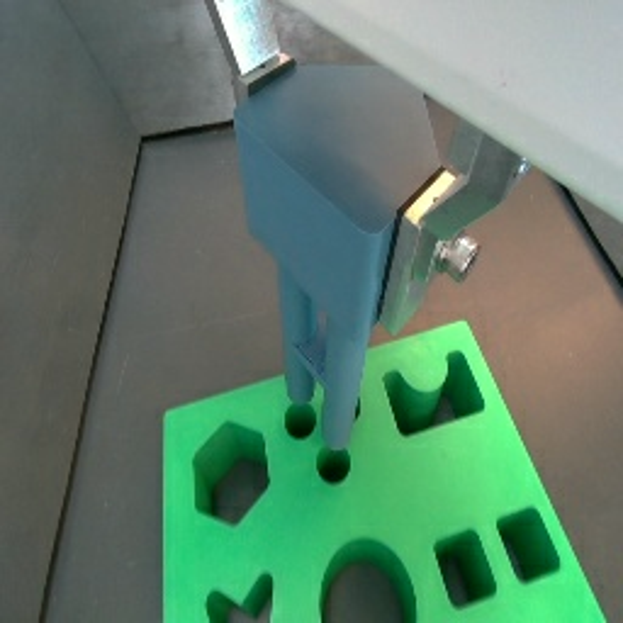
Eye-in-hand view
point (354,142) z-depth: 13.5 centimetres.
point (385,575) distance to camera: 25.1 centimetres.
depth at point (242,431): 26.9 centimetres.
